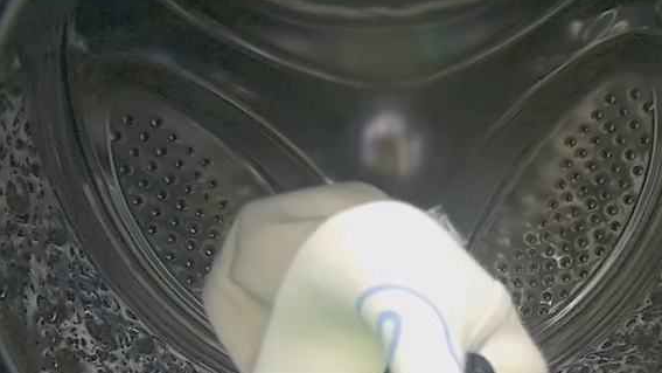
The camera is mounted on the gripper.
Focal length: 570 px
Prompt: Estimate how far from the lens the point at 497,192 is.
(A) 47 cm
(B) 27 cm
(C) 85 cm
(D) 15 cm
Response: (A) 47 cm

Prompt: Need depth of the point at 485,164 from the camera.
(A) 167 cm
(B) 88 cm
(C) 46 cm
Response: (C) 46 cm

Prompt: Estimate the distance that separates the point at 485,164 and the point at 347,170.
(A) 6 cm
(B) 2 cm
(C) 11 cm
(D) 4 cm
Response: (C) 11 cm

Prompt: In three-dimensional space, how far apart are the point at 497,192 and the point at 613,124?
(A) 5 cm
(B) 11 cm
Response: (B) 11 cm

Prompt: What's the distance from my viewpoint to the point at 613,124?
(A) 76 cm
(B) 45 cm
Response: (B) 45 cm

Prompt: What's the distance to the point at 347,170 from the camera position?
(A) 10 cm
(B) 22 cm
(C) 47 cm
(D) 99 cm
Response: (C) 47 cm

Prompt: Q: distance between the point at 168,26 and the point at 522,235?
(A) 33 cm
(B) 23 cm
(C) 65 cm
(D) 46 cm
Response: (A) 33 cm

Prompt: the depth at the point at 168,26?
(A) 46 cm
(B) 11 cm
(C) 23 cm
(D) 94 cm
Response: (A) 46 cm

